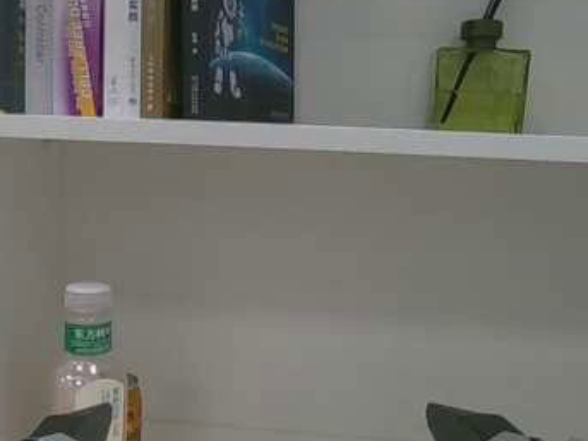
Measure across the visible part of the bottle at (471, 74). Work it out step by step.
Physical size ≈ 8.9 cm
Edge pixels: (434, 72), (526, 78)
Size in pixels = √((526 − 434)² + (78 − 72)²) = 92 px
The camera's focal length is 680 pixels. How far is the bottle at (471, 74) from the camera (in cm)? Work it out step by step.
Depth = focal length × physical size / size in pixels = 680 × 8.9 / 92 = 65.8 cm
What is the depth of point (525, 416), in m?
0.76
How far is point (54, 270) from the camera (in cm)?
76.1
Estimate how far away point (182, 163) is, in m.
0.75
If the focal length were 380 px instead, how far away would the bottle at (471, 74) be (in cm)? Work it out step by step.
Depth = focal length × physical size / size in pixels = 380 × 8.9 / 92 = 36.8 cm
